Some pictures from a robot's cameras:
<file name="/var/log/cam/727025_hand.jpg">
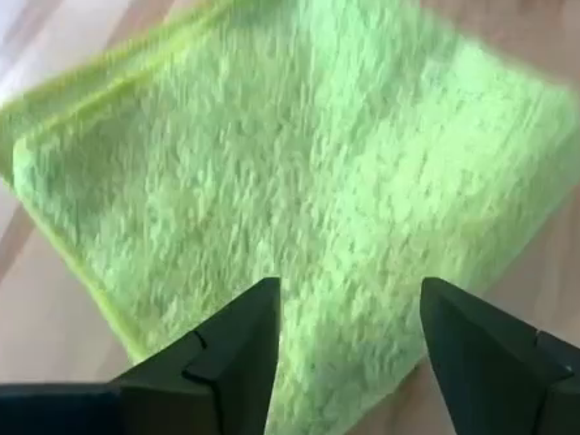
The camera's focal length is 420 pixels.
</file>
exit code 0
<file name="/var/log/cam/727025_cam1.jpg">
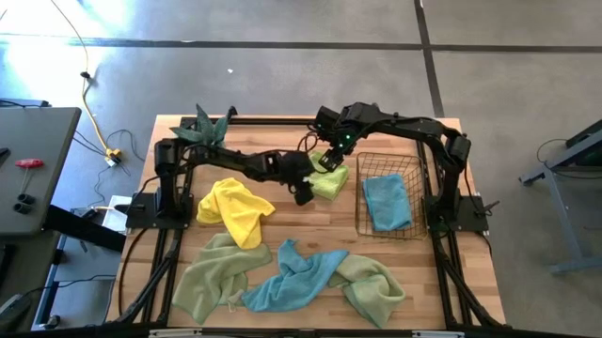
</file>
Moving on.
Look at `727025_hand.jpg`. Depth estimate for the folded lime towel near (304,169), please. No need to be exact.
137 mm
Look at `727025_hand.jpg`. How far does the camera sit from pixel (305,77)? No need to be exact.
149 mm
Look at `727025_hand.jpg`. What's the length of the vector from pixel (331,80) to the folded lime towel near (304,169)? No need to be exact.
35 mm
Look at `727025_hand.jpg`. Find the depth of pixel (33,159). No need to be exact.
143 mm
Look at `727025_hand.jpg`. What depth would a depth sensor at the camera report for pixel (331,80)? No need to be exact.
146 mm
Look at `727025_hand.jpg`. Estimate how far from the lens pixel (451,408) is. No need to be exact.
86 mm
